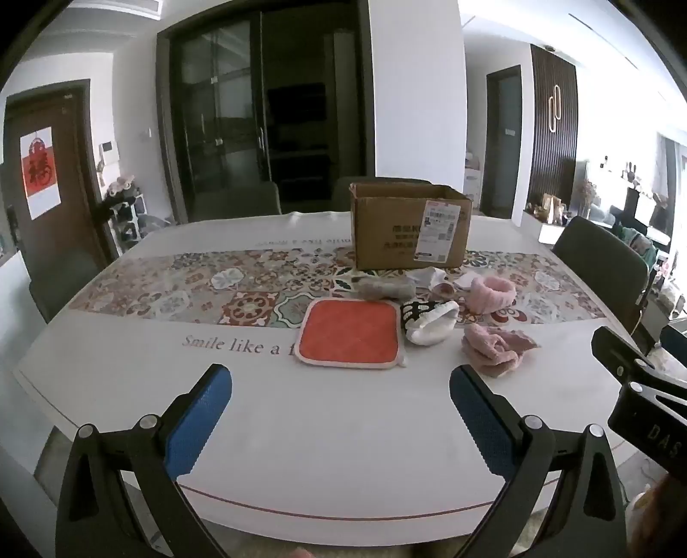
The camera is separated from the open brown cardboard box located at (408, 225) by 48 cm.
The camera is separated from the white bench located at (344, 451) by 24 cm.
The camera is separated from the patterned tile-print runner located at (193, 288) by 51 cm.
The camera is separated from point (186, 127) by 147 cm.
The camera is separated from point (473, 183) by 326 cm.
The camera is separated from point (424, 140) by 139 cm.
